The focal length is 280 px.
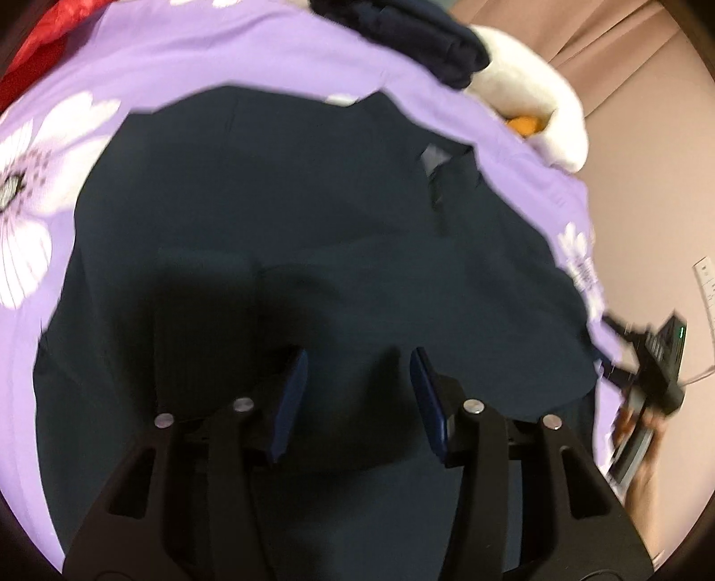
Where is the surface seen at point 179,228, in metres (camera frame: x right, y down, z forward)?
(-0.090, -0.029, 0.117)

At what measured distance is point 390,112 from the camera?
25.5 cm

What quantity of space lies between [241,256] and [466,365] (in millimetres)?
155

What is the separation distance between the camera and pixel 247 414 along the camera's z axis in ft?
0.235

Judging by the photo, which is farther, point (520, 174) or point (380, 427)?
point (520, 174)

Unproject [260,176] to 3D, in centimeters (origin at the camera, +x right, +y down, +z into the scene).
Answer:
(-6.1, -6.7, 15.5)

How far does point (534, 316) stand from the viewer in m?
0.226

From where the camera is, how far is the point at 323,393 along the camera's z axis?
12.7 cm

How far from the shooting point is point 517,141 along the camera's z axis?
17.16 inches

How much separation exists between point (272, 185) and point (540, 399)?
273 millimetres

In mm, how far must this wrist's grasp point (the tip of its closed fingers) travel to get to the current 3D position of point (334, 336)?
17

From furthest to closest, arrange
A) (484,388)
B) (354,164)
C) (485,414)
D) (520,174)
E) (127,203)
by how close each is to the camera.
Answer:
(520,174) → (354,164) → (484,388) → (127,203) → (485,414)

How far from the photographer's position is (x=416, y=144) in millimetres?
259

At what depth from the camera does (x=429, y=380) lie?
3.89 inches

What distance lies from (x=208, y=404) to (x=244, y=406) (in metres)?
0.037

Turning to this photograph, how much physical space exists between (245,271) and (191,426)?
79mm

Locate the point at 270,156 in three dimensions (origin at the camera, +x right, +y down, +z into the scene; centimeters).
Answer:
(-5.9, -8.7, 16.6)

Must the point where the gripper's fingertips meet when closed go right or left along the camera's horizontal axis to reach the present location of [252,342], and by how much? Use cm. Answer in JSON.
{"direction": "left", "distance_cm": 4.7}

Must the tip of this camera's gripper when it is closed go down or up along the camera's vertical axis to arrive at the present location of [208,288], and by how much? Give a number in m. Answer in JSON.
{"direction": "up", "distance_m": 0.033}

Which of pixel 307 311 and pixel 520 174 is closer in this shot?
pixel 307 311

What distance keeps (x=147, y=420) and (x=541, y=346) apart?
0.966 ft

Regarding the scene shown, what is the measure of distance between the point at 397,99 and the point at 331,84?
0.104 metres

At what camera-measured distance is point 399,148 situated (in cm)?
24.9

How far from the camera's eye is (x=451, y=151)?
30.2cm

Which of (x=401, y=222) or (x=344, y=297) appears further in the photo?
(x=401, y=222)

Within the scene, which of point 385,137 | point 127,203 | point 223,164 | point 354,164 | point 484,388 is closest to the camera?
point 127,203

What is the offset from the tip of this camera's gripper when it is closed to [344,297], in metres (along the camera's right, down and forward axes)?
(-0.007, -0.028, 0.019)
